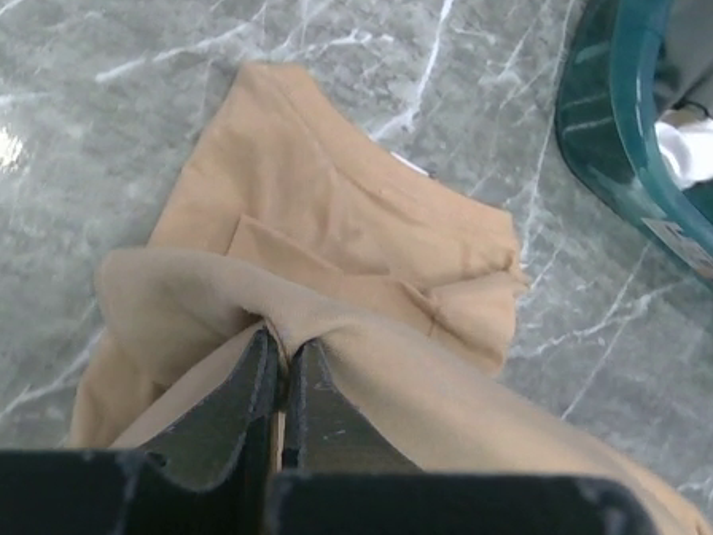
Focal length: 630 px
Question: is the spot at pixel (702,175) closer than 8 inches to the camera
Answer: No.

Question: Estimate how far the spot at pixel (120,228) lies from the spot at pixel (217,128) in the physical scene. Use inches. Leave out the unit.
Answer: 2.7

Question: Which is nearest the camera out of the spot at pixel (51,144) and the spot at pixel (495,258)?
Answer: spot at pixel (51,144)

Question: What is the Euclidean distance between the spot at pixel (51,144) and the spot at pixel (495,258)? Use inches. Leave out the unit.
Answer: 10.4

Question: depth from camera for the spot at pixel (497,156)
Use inches. Leave out the unit.
Answer: 16.2

Question: Is the spot at pixel (217,128) nearer the camera than the spot at pixel (618,392), or is it the reverse?
Answer: spot at pixel (217,128)

